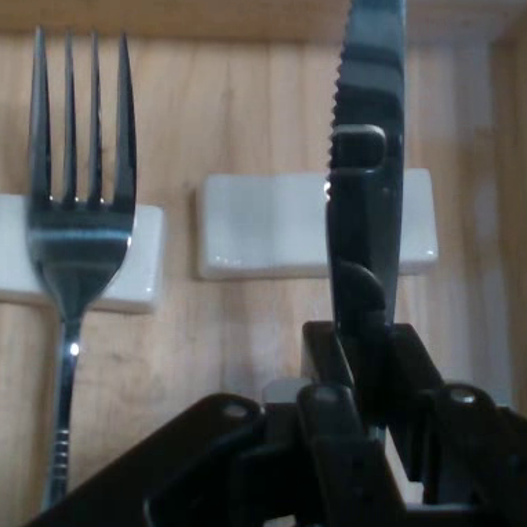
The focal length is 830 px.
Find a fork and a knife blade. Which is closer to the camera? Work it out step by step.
Fork: at (77, 235), depth ≈ 24.8 cm
Knife blade: at (366, 168), depth ≈ 16.8 cm
Compare the depths: 16.8 < 24.8
Closer to the camera: knife blade
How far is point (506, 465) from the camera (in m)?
0.113
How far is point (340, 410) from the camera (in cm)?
13.4
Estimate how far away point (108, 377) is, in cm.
26.0
